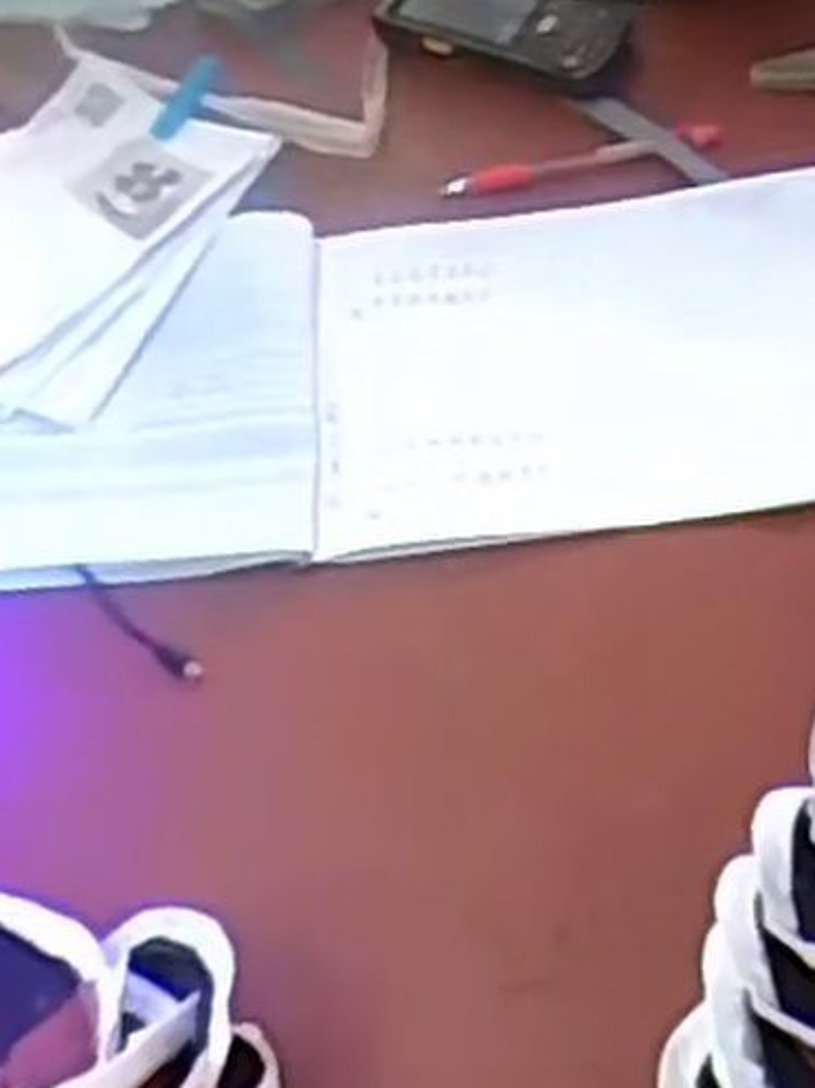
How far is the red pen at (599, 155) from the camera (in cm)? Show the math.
Edge pixels: (441, 191), (722, 130)
True size parallel to the image plane ≈ 16.3 cm
Apparent size = √((722 - 441)² + (191 - 130)²) = 288 px
Focal length ≈ 1750 px
Distance = focal length · true size / apparent size = 1750 · 16.3 / 288 = 99.0 cm
